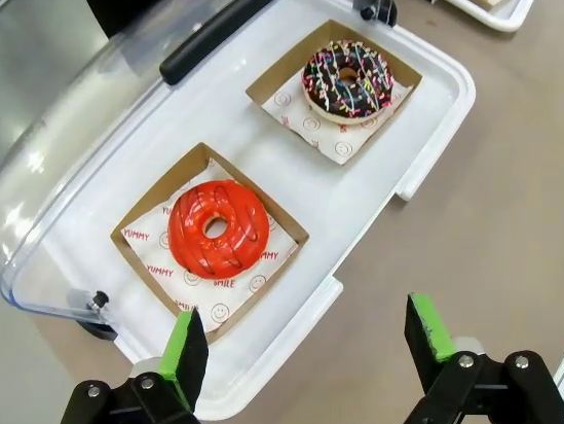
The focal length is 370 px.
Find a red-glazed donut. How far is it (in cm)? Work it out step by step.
Position in the image: (221, 257)
Edge pixels: (167, 230), (268, 230)
Size in pixels = 268 - 167 = 101 px
Physical size ≈ 9.2 cm
Depth = focal length · physical size / size in pixels = 370 · 9.2 / 101 = 33.7 cm
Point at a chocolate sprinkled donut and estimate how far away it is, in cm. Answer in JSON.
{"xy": [349, 103], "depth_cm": 35.5}
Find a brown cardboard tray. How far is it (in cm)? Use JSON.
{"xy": [191, 165], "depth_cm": 35.7}
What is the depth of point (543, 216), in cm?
35.0
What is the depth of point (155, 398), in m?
0.083
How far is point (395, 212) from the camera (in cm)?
35.9
